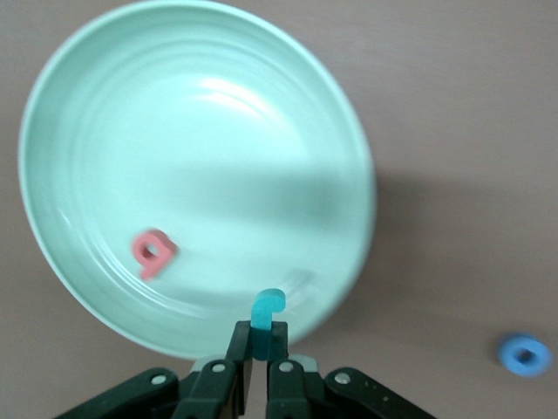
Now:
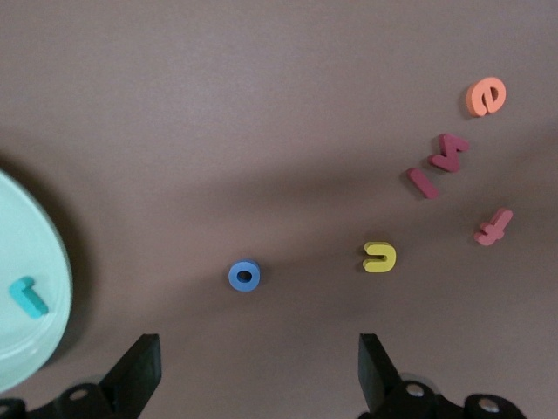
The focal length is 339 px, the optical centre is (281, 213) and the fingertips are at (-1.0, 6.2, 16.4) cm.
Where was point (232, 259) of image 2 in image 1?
[515, 326]
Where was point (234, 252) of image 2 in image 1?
[524, 322]
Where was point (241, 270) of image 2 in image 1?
[524, 348]
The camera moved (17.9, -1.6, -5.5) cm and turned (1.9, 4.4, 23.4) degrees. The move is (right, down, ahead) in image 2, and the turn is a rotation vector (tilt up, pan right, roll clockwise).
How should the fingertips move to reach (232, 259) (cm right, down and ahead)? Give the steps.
Match in image 1: (515, 326)
Lens distortion: small
Without the rotation = (515, 326) rotated by (-1.9, -4.4, -23.4) degrees = (506, 239)
Disparity in x = 506 - 232 = 274 px
Pixels from centre = 506 - 281 = 225 px
Depth = (focal length * move right - pixels from centre * move ahead) / disparity = (339 * 17.9 - 225 * (-5.5)) / 274 = (6068.1 - (-1237.5)) / 274 = 7305.6 / 274 = 26.7 cm
Right of the camera = (x - centre x) * depth / focal length = (232 - 281) * 26.7 / 339 = -3.9 cm
Down from the camera = (y - centre y) * depth / focal length = (259 - 213) * 26.7 / 339 = 3.6 cm
From the fingertips = (right, down, depth) - fingertips = (-3.9, 3.6, 26.7) - (-1.0, 6.2, 16.4) = (-2.9, -2.6, 10.3) cm
Between the fingers? no
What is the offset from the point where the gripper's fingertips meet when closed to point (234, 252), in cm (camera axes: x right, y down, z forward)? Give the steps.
Match in image 1: (524, 322)
Lens distortion: small
Without the rotation = (524, 322) rotated by (-1.9, -4.4, -23.4) degrees = (512, 232)
Disparity in x = 512 - 234 = 278 px
Pixels from centre = 512 - 281 = 231 px
Depth = (focal length * move right - pixels from centre * move ahead) / disparity = (339 * 17.9 - 231 * (-5.5)) / 278 = (6068.1 - (-1270.5)) / 278 = 7338.6 / 278 = 26.4 cm
Right of the camera = (x - centre x) * depth / focal length = (234 - 281) * 26.4 / 339 = -3.7 cm
Down from the camera = (y - centre y) * depth / focal length = (252 - 213) * 26.4 / 339 = 3.0 cm
From the fingertips = (right, down, depth) - fingertips = (-3.7, 3.0, 26.4) - (-1.0, 6.2, 16.4) = (-2.7, -3.2, 10.0) cm
Between the fingers? no
